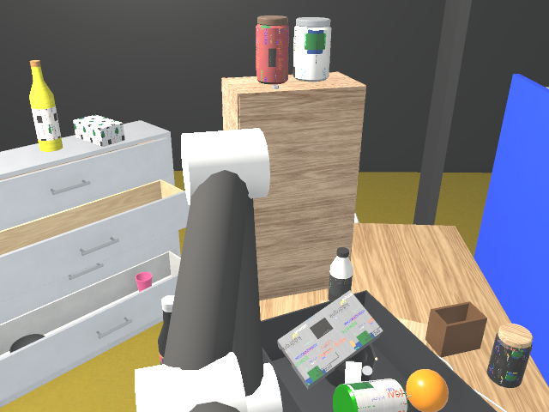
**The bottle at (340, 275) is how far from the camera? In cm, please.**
I'd estimate 124.6 cm.

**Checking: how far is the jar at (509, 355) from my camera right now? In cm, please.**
Close to 102.6 cm.

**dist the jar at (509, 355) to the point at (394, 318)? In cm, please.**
Roughly 23.7 cm in a straight line.

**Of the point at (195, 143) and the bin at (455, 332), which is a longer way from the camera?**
I'd go with the bin at (455, 332).

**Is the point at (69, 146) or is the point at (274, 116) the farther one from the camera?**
Looks like the point at (69, 146).

